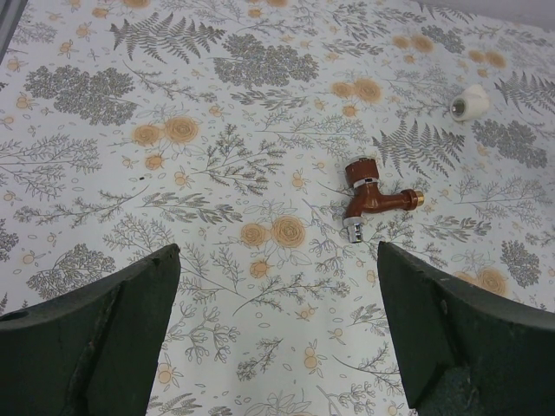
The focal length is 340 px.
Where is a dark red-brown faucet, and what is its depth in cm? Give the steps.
Pixel: (361, 171)
Opposite edges: (351, 161), (383, 212)
Size in the image = √((383 − 351)² + (212 − 161)²) = 60 px
Real size ≈ 7.2 cm
Distance = focal length × real size ÷ size in the image = 340 × 7.2 ÷ 60 = 40.8 cm
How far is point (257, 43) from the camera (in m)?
0.50
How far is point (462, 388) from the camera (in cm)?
8.1
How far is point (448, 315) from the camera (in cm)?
8.7
